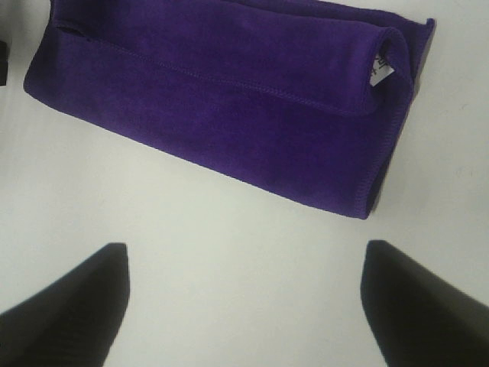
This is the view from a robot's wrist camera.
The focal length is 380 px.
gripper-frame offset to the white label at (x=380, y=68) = 87 millimeters to the right, 46 millimeters up, 142 millimeters forward
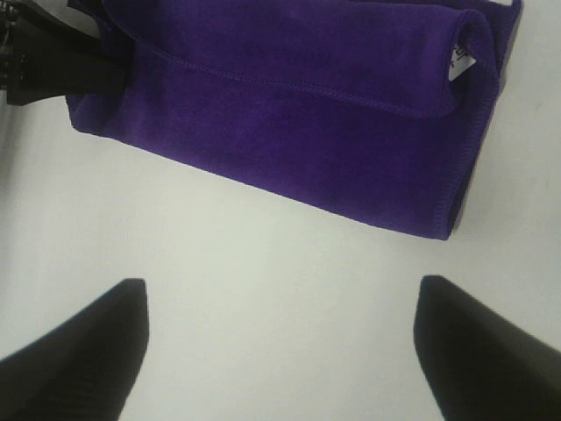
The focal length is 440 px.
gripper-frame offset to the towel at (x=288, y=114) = 9 millimeters to the right, 20 millimeters up, 184 millimeters forward
